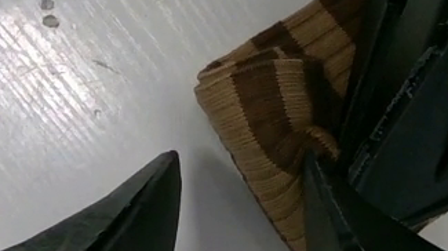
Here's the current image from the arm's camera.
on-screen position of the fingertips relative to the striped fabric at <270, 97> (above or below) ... below
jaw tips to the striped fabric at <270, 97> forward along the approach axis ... 14 millimetres
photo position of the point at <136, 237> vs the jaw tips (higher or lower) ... lower
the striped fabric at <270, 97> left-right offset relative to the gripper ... 8 millimetres to the right
